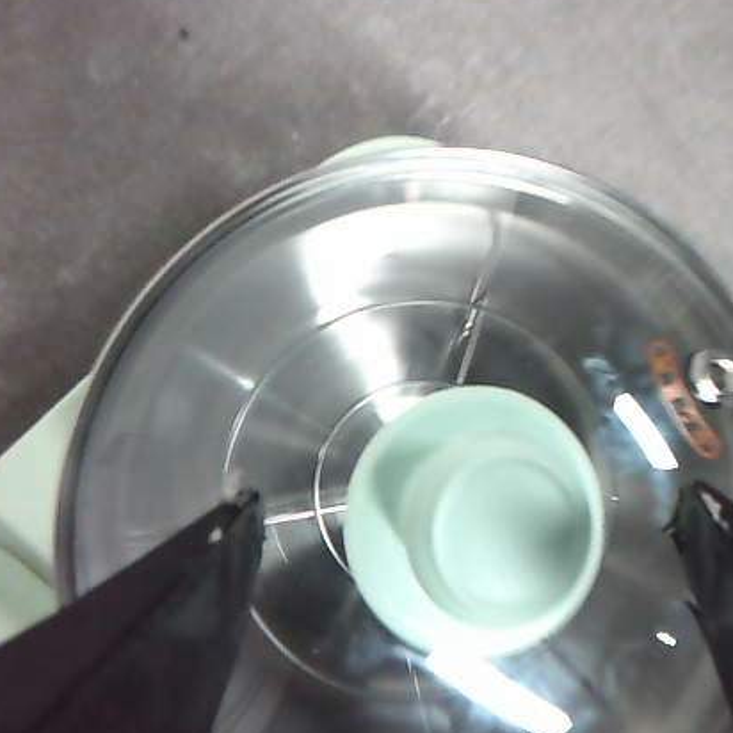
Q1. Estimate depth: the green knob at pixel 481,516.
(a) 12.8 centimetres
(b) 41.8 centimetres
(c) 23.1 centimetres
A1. a

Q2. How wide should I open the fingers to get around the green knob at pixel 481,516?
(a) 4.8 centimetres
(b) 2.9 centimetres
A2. a

